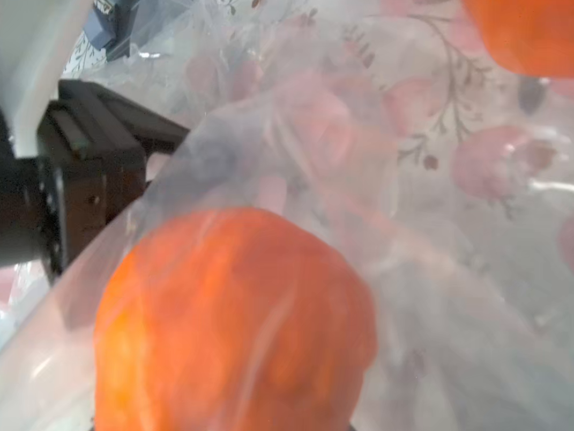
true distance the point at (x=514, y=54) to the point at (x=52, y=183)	0.154m
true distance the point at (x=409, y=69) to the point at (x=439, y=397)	0.123m
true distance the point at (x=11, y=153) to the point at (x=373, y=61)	0.156m
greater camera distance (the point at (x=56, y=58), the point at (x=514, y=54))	the point at (x=514, y=54)
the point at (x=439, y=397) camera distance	0.128m
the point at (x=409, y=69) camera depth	0.171m
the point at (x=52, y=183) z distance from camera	0.107m
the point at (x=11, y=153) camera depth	0.108m
